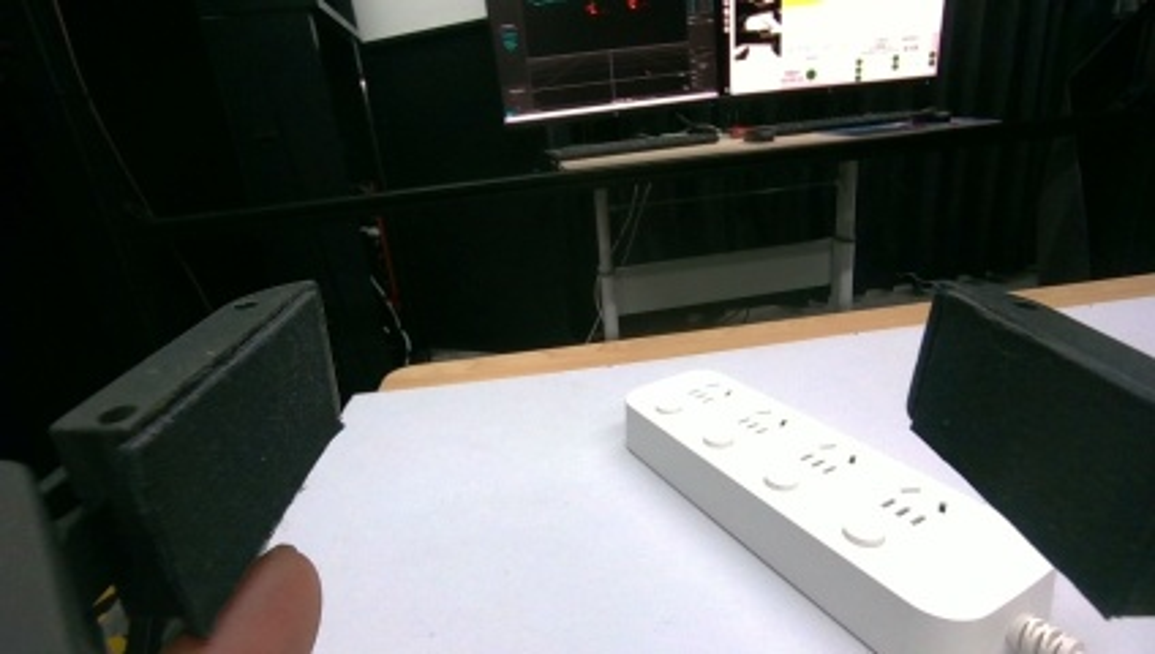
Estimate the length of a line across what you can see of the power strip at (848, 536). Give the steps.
Physical size ≈ 19.3 cm
Edge pixels: (627, 427), (1020, 621)
Size in the image = √((1020 - 627)² + (621 - 427)²) = 438 px
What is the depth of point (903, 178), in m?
2.374
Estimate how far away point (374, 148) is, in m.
2.046
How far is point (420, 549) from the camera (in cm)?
29.0
